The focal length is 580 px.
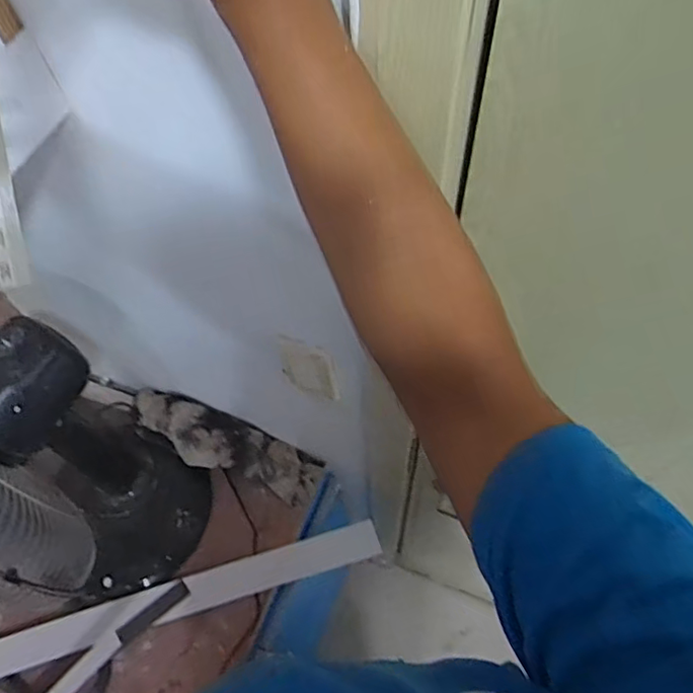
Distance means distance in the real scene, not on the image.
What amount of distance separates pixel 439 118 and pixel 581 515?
8.83 inches

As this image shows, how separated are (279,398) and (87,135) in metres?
0.61

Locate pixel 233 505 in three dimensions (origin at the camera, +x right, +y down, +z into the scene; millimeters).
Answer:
(-199, 279, 1024)

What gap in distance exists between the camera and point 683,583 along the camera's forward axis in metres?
0.22

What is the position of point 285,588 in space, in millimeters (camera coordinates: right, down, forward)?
(-105, 413, 993)

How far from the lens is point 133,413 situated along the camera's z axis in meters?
1.10

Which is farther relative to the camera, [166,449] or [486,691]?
[166,449]

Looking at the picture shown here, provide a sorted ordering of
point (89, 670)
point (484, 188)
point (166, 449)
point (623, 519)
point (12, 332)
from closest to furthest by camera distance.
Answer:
point (623, 519)
point (484, 188)
point (12, 332)
point (89, 670)
point (166, 449)

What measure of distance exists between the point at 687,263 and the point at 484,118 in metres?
0.20

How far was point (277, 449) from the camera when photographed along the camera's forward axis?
105.7 cm

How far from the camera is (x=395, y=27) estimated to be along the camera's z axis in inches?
11.59

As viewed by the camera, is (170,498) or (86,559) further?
(170,498)

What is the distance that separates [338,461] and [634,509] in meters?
0.85

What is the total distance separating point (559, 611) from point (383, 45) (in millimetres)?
283

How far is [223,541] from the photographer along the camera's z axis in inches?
39.14

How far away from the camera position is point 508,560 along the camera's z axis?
268 millimetres

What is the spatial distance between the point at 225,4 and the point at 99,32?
0.585ft

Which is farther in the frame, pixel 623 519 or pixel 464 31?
pixel 464 31

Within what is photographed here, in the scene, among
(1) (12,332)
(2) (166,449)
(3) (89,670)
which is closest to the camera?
(1) (12,332)

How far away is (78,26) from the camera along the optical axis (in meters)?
0.39

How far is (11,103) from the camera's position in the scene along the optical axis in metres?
0.42

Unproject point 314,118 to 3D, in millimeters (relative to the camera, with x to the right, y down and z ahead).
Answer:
(-15, -111, 282)

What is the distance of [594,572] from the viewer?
23.9 centimetres
